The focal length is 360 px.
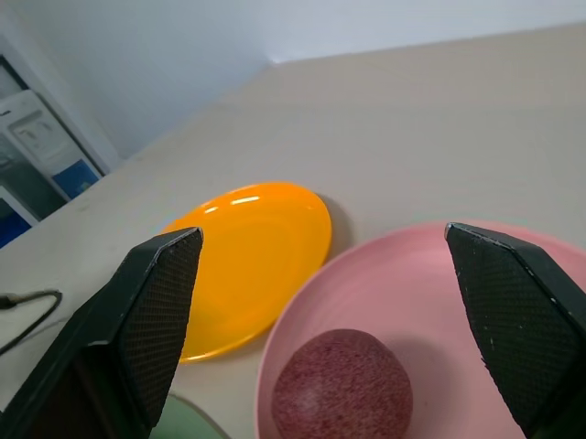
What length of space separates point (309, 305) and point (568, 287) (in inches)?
7.19

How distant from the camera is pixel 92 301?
0.064 metres

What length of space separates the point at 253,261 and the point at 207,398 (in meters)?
0.121

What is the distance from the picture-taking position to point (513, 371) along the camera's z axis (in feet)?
0.239

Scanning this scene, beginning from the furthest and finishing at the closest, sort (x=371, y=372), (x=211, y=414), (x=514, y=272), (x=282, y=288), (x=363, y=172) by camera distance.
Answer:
1. (x=363, y=172)
2. (x=282, y=288)
3. (x=211, y=414)
4. (x=371, y=372)
5. (x=514, y=272)

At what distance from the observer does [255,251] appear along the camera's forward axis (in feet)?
1.076

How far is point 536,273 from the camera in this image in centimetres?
6.7

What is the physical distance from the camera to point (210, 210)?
0.395 m

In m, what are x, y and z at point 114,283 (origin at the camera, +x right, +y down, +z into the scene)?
(-0.032, 0.012, 0.067)

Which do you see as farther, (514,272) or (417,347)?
(417,347)

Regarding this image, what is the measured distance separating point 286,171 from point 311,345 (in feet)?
0.899

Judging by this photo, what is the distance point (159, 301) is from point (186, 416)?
0.184 meters

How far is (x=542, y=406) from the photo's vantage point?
0.065 metres

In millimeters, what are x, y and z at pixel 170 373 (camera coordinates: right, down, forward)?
(-25, 33, 77)

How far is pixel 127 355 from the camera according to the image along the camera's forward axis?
0.197 ft

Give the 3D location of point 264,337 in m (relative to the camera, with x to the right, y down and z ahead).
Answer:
(-0.016, 0.081, 0.245)

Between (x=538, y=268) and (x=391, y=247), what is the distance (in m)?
0.181

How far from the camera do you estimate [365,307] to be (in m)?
0.227

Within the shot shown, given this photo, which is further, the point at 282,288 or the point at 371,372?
the point at 282,288

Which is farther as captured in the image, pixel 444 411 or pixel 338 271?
pixel 338 271

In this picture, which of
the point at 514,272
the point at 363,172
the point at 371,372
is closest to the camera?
the point at 514,272

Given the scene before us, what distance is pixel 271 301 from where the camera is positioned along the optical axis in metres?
0.269

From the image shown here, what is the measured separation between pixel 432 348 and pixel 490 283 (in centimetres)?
12.8
